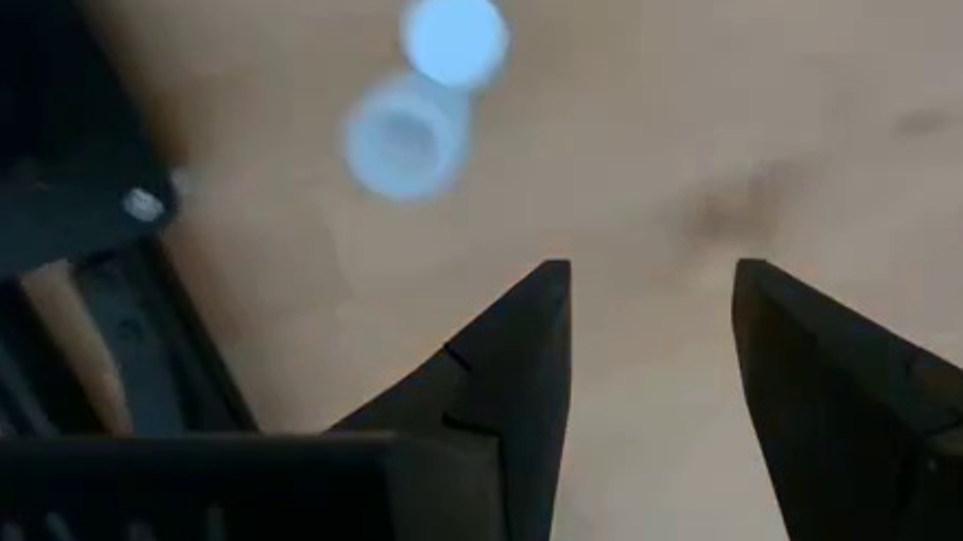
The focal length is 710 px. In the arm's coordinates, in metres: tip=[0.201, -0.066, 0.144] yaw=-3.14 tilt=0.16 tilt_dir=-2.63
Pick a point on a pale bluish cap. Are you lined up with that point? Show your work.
Pale bluish cap: at (430, 90)
Where the gripper would land: (548, 113)
Gap right in the image ≈ -0.038 m
Gap up in the image ≈ 0.017 m
Image right, in the arm's axes = (cos(yaw), sin(yaw)) = (cos(-3.14), sin(-3.14)) = (-1.000, -0.002)
Image up, in the arm's axes = (-sin(yaw), cos(yaw)) = (0.002, -1.000)
Move = gap right × image right + gap up × image up = -0.038 × (-1.000, -0.002) + 0.017 × (0.002, -1.000) = (0.038, -0.017) m
Target = tip + move = (0.201, -0.066) + (0.038, -0.017) = (0.239, -0.083) m
Distance to move = √(0.038² + (-0.017)²) = 0.042 m
Lined up (within 0.02 m)? 0.042 ≥ 0.02, so no
